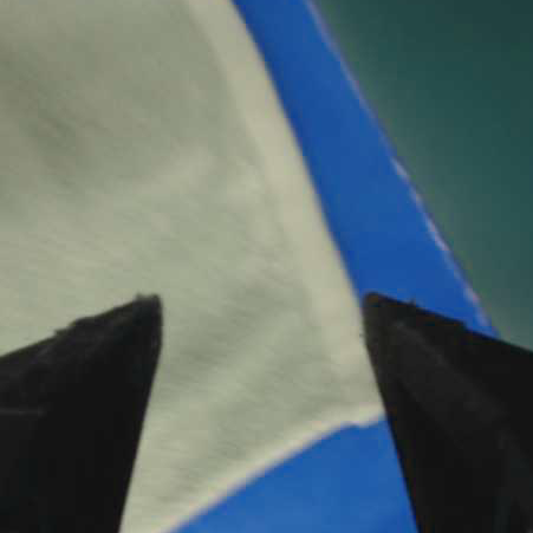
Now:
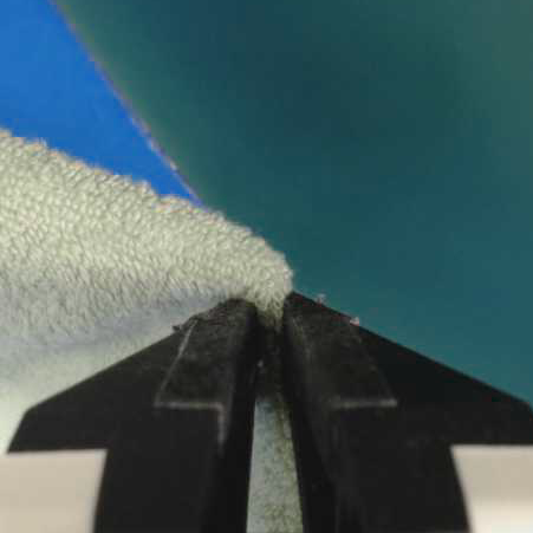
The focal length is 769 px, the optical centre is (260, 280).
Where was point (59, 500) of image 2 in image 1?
moved
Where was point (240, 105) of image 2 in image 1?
out of view
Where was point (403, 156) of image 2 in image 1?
out of view
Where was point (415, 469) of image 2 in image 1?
on the gripper
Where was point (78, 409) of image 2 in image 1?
on the gripper
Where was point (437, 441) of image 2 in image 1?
on the gripper
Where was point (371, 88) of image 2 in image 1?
out of view
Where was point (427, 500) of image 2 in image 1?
on the gripper
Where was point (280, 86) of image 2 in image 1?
out of view
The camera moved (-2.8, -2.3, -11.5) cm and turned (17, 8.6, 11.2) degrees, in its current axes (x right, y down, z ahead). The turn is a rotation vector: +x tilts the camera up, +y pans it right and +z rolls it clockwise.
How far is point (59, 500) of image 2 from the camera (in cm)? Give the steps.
Same point in image 1: it moved, so can't triangulate
Estimated depth ≈ 7.7 cm
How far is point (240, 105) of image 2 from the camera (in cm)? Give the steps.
Same point in image 1: out of view, so can't triangulate
Estimated depth ≈ 36.3 cm
